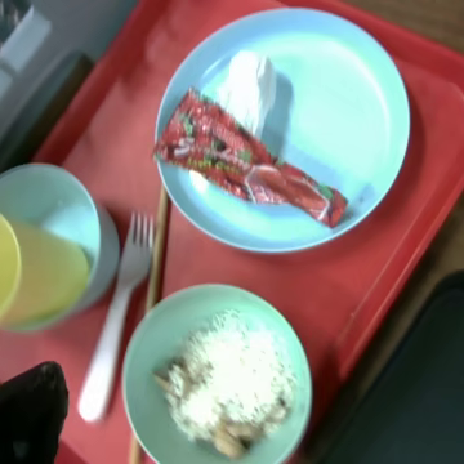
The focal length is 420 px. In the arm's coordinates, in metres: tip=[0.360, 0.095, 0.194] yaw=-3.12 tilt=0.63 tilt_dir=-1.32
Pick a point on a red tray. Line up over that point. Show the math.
Red tray: pixel (331, 285)
Where the gripper would land: (314, 334)
Error right in the picture ≈ 0.013 m
Error up in the picture ≈ 0.034 m
Picture right, in the arm's axes = (cos(yaw), sin(yaw)) = (cos(-3.12), sin(-3.12)) = (-1.000, -0.022)
Picture up, in the arm's axes = (-sin(yaw), cos(yaw)) = (0.022, -1.000)
Move = error right × picture right + error up × picture up = 0.013 × (-1.000, -0.022) + 0.034 × (0.022, -1.000) = (-0.012, -0.034) m
Target = tip + move = (0.360, 0.095) + (-0.012, -0.034) = (0.348, 0.061) m
Distance to move = √((-0.012)² + (-0.034)²) = 0.036 m
Lined up to begin with (within 0.02 m)? 0.036 ≥ 0.02, so no
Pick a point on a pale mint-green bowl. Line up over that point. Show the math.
Pale mint-green bowl: pixel (186, 311)
Where the gripper would land: (314, 334)
Error right in the picture ≈ -0.085 m
Error up in the picture ≈ 0.015 m
Picture right, in the arm's axes = (cos(yaw), sin(yaw)) = (cos(-3.12), sin(-3.12)) = (-1.000, -0.022)
Picture up, in the arm's axes = (-sin(yaw), cos(yaw)) = (0.022, -1.000)
Move = error right × picture right + error up × picture up = -0.085 × (-1.000, -0.022) + 0.015 × (0.022, -1.000) = (0.085, -0.013) m
Target = tip + move = (0.360, 0.095) + (0.085, -0.013) = (0.445, 0.082) m
Distance to move = √(0.085² + (-0.013)²) = 0.086 m
Lined up to begin with (within 0.02 m)? 0.086 ≥ 0.02, so no
